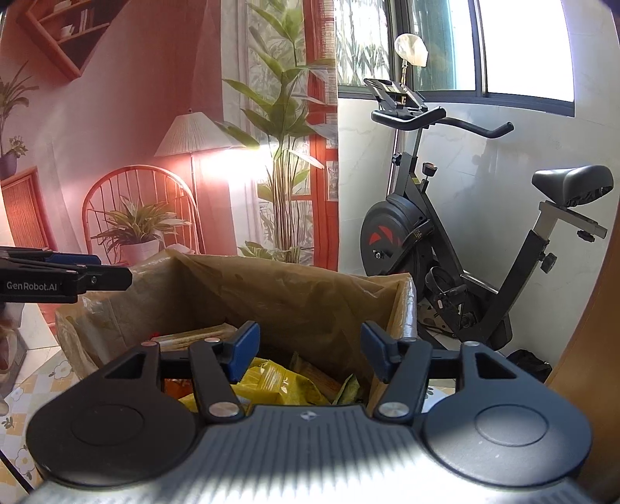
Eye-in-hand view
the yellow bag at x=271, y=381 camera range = 7 inches.
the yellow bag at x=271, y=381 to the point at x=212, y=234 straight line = 32 inches.
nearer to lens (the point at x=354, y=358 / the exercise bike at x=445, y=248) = The point at x=354, y=358.
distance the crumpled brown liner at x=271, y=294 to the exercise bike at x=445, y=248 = 32 inches.
